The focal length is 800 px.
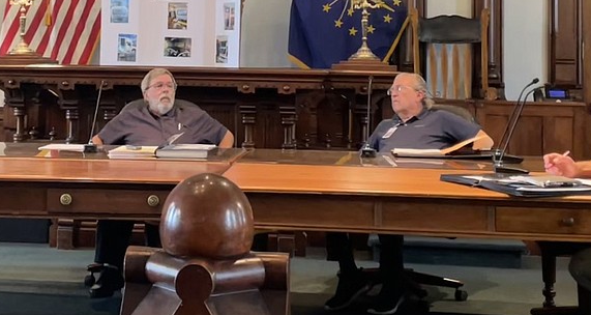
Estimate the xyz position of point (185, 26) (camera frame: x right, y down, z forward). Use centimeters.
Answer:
(-76, -90, 542)

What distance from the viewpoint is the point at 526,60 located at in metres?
5.72

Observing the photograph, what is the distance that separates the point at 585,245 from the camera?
9.08 feet

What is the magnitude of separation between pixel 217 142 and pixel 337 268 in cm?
105

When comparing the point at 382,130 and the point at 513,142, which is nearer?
the point at 382,130

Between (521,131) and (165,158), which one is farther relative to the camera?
(521,131)

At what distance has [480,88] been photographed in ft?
18.3

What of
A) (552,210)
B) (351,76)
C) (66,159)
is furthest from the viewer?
(351,76)

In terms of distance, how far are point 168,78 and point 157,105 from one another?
0.14 meters

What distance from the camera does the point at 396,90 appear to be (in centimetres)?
369

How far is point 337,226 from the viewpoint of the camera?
2148 millimetres

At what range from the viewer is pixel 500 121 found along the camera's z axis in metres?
5.03

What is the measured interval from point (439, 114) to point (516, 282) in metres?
1.01

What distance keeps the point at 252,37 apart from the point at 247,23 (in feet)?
0.37

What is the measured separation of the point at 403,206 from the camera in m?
2.13

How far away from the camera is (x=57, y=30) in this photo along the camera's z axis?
18.0 feet

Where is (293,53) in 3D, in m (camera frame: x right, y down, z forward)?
(-0.02, -0.75, 5.73)

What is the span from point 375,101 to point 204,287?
4.21m

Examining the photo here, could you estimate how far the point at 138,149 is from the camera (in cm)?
297

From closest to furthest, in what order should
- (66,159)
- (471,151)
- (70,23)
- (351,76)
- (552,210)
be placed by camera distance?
(552,210) < (66,159) < (471,151) < (351,76) < (70,23)

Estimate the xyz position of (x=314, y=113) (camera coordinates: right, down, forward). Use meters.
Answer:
(0.11, -0.26, 4.67)

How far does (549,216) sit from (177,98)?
2.89m
